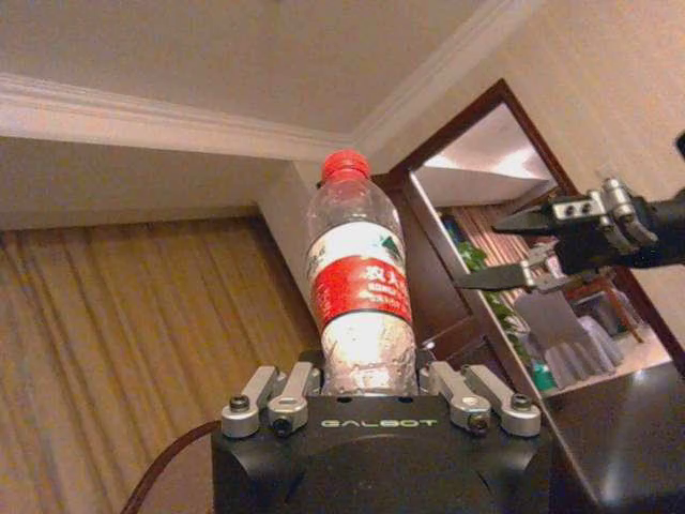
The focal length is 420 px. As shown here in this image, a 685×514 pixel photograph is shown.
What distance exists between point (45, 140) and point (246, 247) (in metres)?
1.617

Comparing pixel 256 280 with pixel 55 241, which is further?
pixel 256 280

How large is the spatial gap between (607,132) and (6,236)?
118.71 inches

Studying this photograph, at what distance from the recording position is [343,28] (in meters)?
2.030

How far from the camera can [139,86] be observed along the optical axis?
1.821m

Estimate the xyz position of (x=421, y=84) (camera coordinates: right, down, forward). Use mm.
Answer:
(492, -1130, 2673)

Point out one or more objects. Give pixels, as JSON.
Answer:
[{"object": "bottle", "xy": [359, 295]}]

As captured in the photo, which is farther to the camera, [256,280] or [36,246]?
[256,280]

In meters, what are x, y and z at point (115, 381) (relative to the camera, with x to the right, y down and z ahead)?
(-1.113, 0.585, 2.034)

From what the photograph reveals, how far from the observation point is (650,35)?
6.104 feet

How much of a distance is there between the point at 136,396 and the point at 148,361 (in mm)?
194

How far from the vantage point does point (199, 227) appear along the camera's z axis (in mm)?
2889

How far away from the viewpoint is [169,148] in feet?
6.305

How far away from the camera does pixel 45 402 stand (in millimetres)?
1799

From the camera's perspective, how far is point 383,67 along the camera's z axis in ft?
8.161

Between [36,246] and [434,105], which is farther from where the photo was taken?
[434,105]

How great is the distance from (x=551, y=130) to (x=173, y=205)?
2.159 metres

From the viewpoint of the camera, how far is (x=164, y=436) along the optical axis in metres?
2.060
